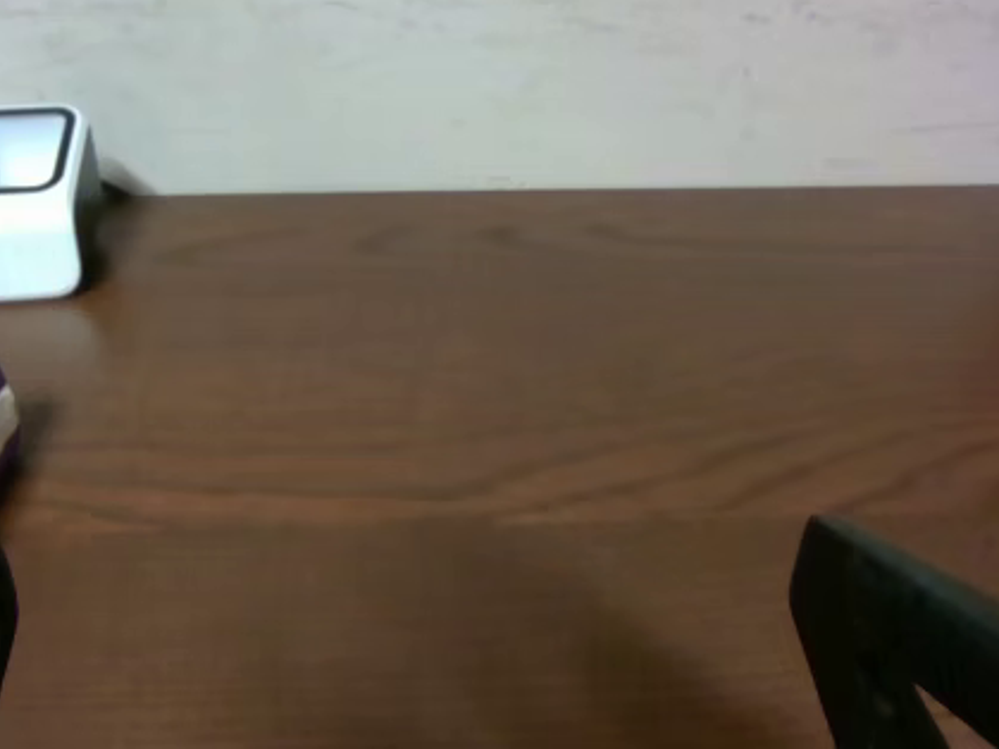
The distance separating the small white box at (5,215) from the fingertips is 17in.
